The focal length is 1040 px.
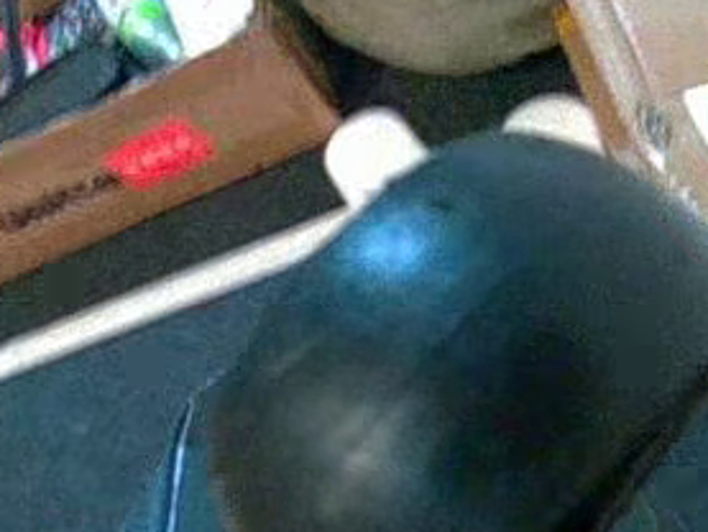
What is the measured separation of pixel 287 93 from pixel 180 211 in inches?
7.19

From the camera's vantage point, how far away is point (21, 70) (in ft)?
3.549

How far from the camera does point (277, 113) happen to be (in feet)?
3.175

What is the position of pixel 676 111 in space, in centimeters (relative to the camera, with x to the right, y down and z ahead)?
(16.7, -8.0, 55.0)

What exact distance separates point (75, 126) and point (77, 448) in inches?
11.87

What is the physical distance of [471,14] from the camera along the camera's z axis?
847 mm

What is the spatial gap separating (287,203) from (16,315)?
323 mm

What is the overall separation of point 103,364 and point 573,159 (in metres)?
0.957

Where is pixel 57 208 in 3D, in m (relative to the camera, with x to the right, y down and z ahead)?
(-0.292, -0.057, 1.011)

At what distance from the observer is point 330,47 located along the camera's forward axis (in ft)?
3.429

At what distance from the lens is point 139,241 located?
3.456 feet

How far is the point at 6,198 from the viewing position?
983 mm

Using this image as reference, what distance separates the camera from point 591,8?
58.9 cm

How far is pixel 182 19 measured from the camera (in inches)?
40.06

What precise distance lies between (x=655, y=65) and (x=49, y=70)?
2.290 ft

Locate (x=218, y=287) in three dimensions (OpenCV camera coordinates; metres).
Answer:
(-0.129, 0.020, 0.988)

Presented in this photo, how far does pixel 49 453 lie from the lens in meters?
0.983

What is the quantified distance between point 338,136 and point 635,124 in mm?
477
